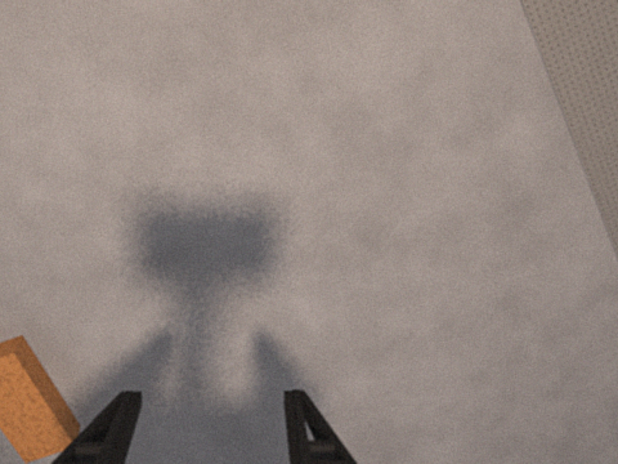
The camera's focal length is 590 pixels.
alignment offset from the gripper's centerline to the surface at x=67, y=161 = left by 0.090 meters / up by 0.035 meters
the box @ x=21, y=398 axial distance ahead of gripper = 0.172 meters
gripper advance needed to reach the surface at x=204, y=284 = 0.193 meters
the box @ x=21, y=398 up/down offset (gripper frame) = down by 0.112 meters
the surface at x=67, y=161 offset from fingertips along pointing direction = 0.178 meters
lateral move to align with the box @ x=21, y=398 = left by 0.131 meters
